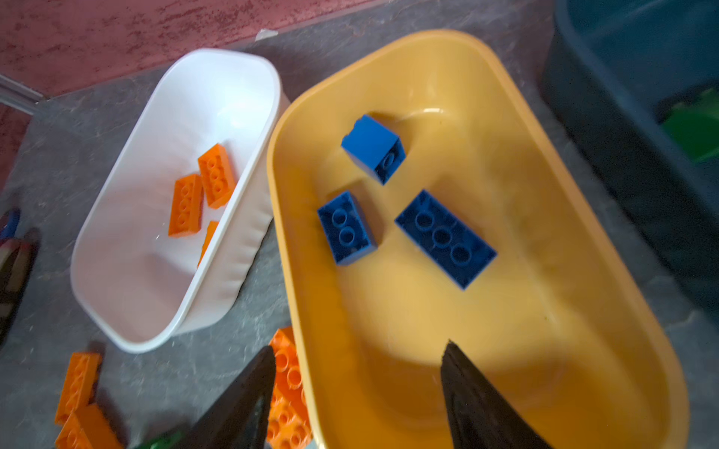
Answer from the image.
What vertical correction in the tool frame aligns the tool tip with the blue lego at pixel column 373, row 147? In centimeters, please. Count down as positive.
-4.5
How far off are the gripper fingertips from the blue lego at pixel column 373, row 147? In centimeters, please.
14.6
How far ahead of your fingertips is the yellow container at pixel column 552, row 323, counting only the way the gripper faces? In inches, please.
2.0
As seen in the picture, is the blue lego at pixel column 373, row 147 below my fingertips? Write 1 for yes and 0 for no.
0
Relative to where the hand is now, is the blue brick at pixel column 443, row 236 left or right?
right
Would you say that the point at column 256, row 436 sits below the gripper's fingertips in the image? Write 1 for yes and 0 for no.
1
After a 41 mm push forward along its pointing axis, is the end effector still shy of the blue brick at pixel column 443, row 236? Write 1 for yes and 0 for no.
1
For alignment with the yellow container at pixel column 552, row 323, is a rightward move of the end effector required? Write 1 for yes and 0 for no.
1
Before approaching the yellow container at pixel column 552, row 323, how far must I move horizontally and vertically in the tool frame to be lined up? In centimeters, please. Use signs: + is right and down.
[12.7, 4.0]
